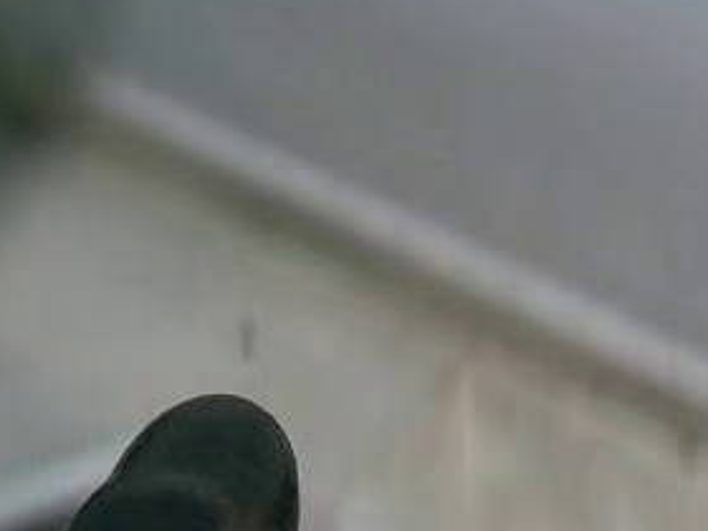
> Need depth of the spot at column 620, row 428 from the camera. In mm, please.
743 millimeters
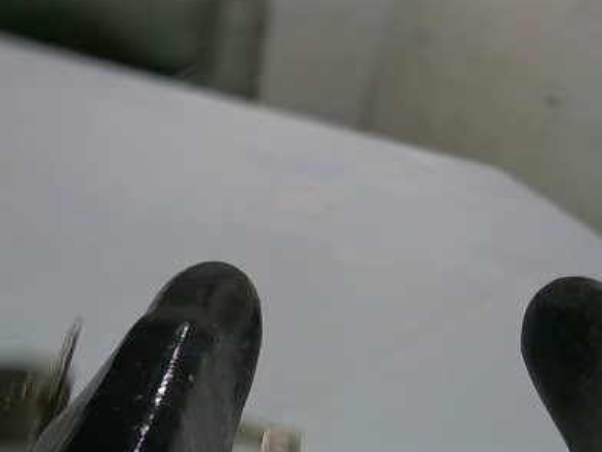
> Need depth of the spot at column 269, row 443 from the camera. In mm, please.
225 millimeters
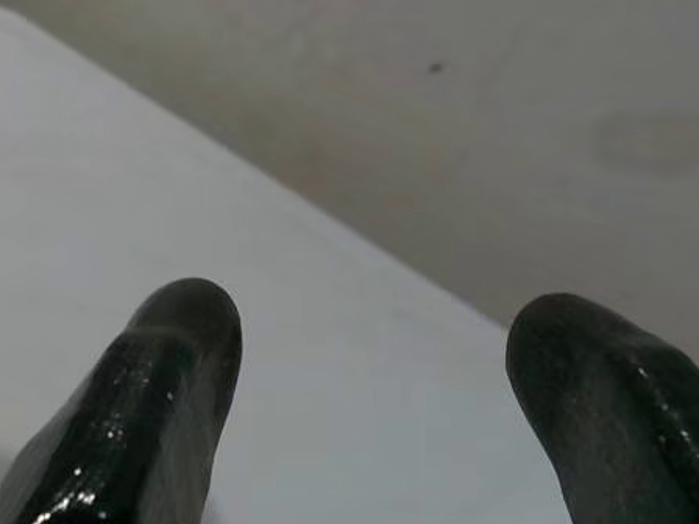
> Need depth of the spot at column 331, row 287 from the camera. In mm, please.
357 millimeters
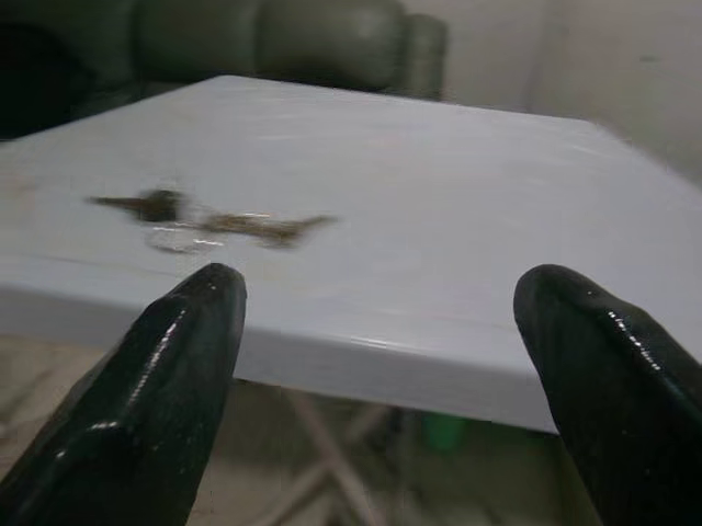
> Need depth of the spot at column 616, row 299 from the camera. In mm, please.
77 millimeters
